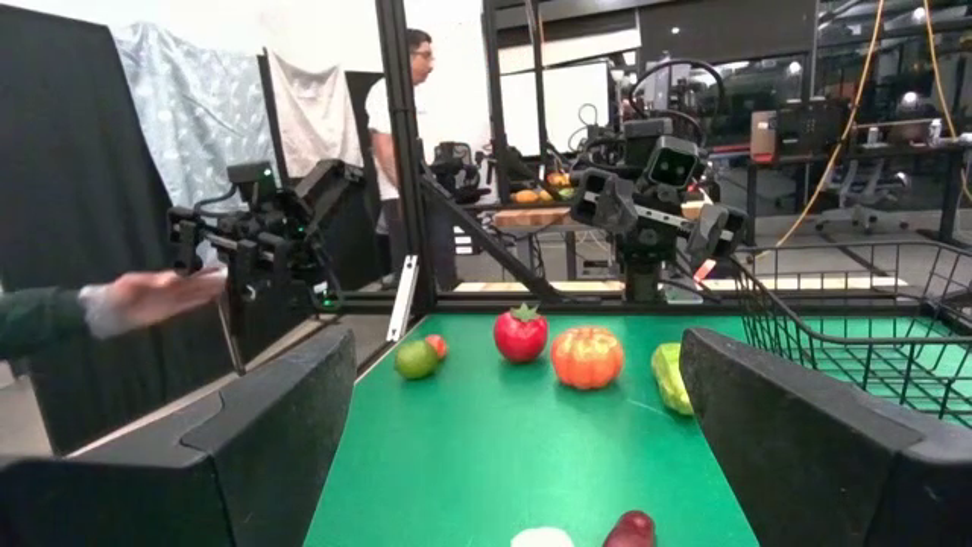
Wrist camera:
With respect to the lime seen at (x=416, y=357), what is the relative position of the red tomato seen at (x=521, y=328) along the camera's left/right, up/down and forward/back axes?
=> Right 13.1 cm; up 3.7 cm; back 0.8 cm.
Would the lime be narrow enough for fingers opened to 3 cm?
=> No.
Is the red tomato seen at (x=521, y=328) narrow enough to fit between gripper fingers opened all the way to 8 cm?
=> Yes.
